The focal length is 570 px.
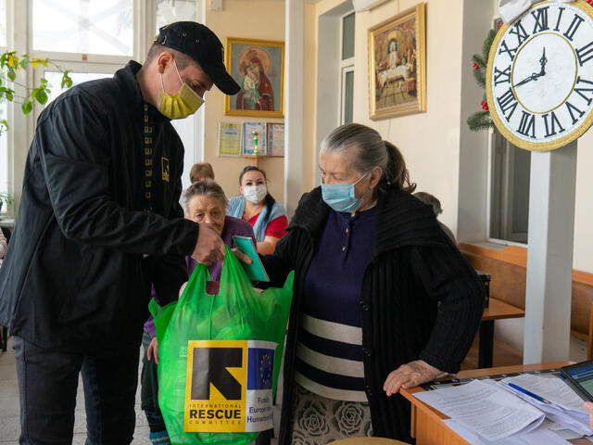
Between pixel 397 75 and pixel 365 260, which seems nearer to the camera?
pixel 365 260

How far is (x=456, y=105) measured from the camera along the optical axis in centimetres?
390

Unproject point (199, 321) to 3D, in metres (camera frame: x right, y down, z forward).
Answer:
(-0.26, 0.27, 1.52)

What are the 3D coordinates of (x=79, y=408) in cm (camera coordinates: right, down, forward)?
(-131, 112, 340)

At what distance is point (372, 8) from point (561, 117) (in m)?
3.79

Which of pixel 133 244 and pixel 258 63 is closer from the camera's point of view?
pixel 133 244

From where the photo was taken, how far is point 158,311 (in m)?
1.61

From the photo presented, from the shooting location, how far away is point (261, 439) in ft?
8.70

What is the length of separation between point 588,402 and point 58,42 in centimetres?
752

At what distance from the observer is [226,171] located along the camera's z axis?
6965mm

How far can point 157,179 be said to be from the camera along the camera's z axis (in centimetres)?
177

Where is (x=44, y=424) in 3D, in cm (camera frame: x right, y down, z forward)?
(-69, 55, 155)

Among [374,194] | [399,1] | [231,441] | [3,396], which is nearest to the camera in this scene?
[231,441]

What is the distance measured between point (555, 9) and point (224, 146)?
5.59m

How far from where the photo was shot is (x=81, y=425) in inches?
124

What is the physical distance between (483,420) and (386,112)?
12.5 ft

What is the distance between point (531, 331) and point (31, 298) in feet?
4.87

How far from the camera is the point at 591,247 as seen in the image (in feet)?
9.71

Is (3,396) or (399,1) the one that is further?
(399,1)

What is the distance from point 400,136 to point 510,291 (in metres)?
1.77

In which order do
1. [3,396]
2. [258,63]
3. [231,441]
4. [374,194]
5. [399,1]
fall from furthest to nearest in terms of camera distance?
[258,63]
[399,1]
[3,396]
[374,194]
[231,441]

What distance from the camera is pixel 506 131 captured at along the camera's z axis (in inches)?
69.0

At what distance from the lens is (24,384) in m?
1.54
